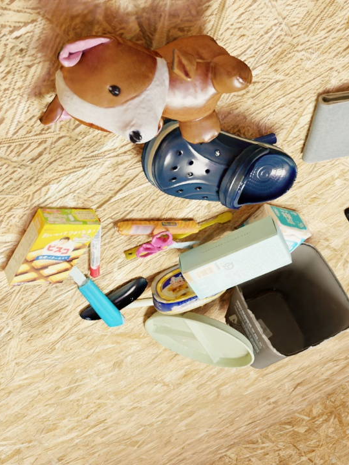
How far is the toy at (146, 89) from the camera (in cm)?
60.6
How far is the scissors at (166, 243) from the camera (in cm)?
95.5
